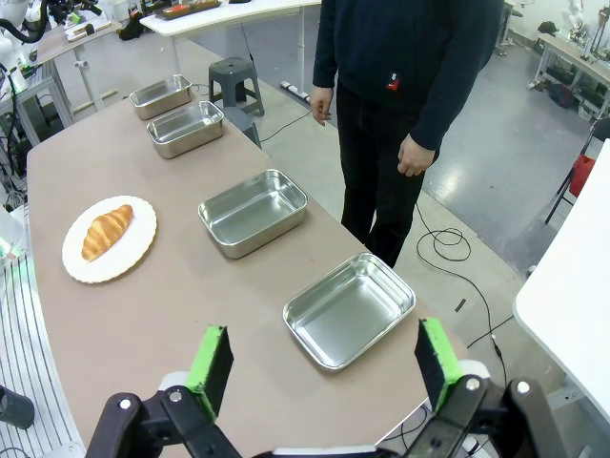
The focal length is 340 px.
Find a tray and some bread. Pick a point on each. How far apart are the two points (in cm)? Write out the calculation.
Tray: pixel (353, 307), depth ~ 55.6 cm
Bread: pixel (109, 226), depth ~ 61.1 cm
Gap across the image ~ 49.0 cm
Depth gap = 61.1 - 55.6 = 5.5 cm
Distance = sqrt(gap across the image**2 + depth gap**2) = sqrt(49.0**2 + 5.5**2) = 49.3 cm
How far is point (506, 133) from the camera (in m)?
2.424
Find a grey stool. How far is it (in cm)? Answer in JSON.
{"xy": [230, 72], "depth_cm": 210.7}
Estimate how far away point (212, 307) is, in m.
0.550
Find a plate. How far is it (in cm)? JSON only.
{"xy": [132, 245], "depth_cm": 61.4}
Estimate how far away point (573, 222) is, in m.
0.692
